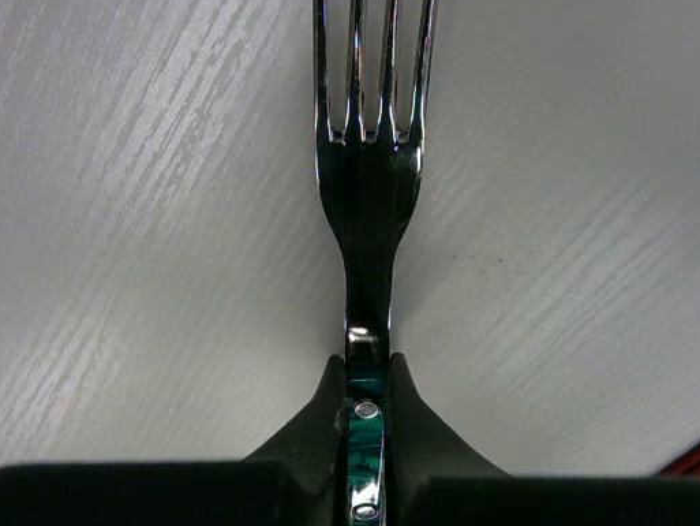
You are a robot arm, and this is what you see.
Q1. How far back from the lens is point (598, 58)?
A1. Approx. 11.3 centimetres

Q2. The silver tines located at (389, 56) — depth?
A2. Approx. 10.9 centimetres

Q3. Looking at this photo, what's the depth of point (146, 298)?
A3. Approx. 13.8 centimetres

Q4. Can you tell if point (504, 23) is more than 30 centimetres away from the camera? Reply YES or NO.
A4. NO

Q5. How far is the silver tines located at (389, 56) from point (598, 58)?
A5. Approx. 4.5 centimetres

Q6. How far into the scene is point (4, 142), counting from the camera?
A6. Approx. 11.7 centimetres

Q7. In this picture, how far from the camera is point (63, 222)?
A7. Approx. 12.7 centimetres

